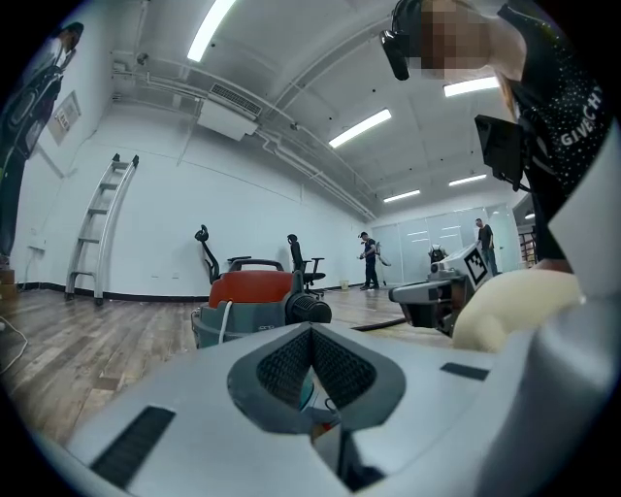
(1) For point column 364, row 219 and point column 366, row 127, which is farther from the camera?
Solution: point column 364, row 219
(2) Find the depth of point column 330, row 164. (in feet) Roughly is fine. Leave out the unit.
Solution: 14
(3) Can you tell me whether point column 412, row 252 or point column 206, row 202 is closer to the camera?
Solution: point column 206, row 202
